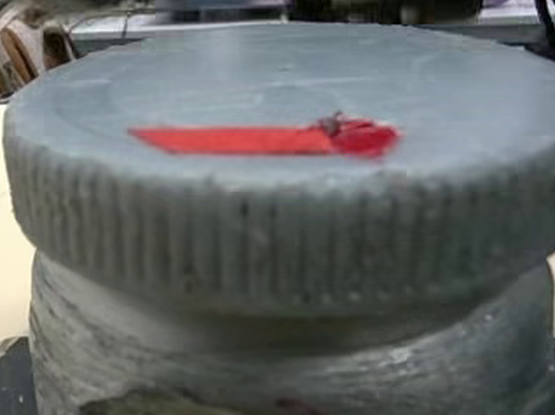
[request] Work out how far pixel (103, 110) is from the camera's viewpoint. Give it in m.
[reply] 0.062 m
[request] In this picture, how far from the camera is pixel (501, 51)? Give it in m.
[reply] 0.078 m
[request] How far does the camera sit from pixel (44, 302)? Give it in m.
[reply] 0.060 m
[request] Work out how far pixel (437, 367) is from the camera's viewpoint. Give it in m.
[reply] 0.057 m
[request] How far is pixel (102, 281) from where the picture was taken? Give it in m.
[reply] 0.054 m
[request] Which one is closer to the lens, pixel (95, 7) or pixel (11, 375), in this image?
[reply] Pixel (11, 375)
